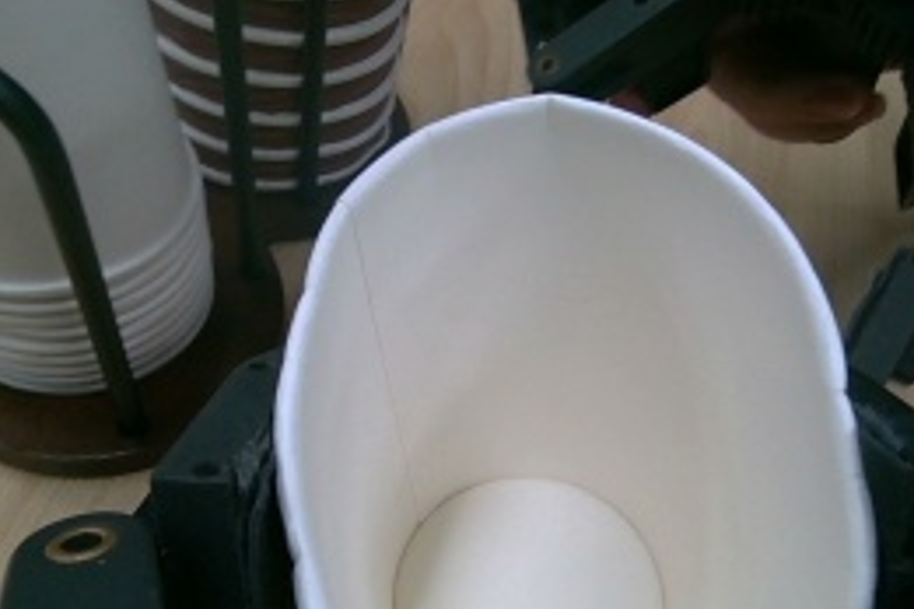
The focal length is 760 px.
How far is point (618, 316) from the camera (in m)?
0.110
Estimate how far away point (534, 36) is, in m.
0.177
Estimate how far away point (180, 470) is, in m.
0.071
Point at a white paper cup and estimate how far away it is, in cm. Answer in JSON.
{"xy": [572, 491], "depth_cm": 15.2}
